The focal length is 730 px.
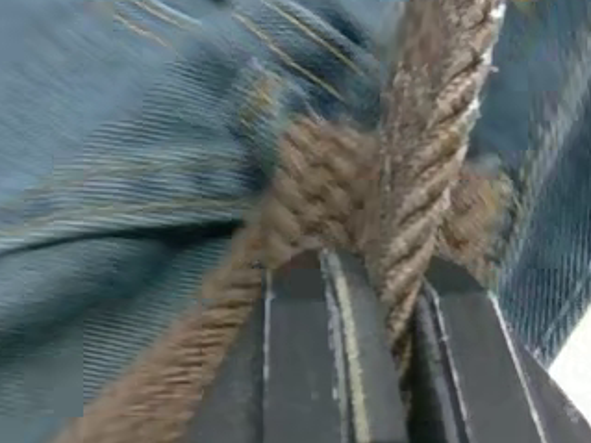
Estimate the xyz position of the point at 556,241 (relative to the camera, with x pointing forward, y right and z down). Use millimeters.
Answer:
(125, 45, 4)

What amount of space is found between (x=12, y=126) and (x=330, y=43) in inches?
2.52

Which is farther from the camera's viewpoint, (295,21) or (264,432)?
(295,21)

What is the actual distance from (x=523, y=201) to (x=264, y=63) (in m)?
0.053

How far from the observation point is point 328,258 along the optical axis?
0.080 metres

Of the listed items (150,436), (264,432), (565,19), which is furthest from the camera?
(565,19)

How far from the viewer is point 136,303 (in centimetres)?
12.8

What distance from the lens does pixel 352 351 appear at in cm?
6.8

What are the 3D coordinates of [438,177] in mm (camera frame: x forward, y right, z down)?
(74, 14, -4)

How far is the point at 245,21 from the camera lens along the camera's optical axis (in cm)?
14.4

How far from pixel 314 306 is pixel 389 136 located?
24 mm

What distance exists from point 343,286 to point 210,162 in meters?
0.060

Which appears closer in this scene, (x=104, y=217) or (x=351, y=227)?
(x=351, y=227)

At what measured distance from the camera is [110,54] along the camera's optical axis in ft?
0.489

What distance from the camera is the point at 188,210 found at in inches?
4.92

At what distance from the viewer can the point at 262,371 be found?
66 millimetres

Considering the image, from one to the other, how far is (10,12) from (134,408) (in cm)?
11.4

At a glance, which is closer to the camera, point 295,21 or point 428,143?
point 428,143

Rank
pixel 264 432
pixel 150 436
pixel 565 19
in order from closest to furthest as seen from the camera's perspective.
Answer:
pixel 264 432 → pixel 150 436 → pixel 565 19

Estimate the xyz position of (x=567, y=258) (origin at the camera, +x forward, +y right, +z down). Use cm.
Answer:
(12.6, 4.8, 0.6)

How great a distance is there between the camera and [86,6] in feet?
0.529

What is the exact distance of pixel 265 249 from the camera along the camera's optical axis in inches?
4.07
